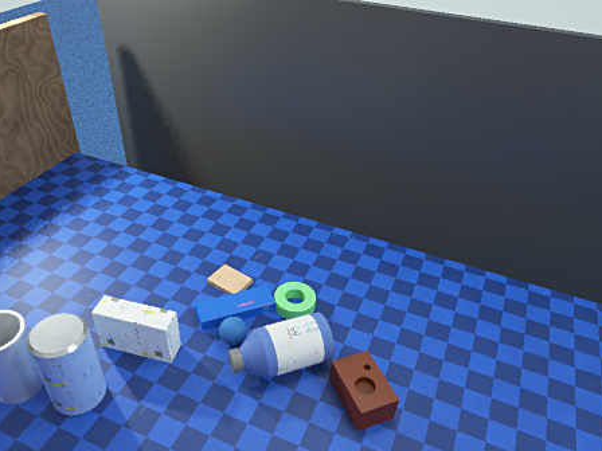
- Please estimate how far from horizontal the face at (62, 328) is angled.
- 0 deg
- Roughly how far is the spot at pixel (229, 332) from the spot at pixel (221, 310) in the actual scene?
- 0.06 meters
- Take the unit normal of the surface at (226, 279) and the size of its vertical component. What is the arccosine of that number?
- 1 deg
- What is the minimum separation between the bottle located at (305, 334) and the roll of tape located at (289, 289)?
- 0.03 meters
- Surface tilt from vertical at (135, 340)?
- 0 deg
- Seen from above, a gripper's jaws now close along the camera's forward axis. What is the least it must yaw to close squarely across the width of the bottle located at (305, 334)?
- 23 deg
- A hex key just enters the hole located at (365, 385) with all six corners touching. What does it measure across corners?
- 0.03 meters
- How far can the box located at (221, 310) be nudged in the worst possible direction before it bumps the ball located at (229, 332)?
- 0.01 meters
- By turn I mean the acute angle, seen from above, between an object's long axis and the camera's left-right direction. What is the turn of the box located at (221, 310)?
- 24 deg
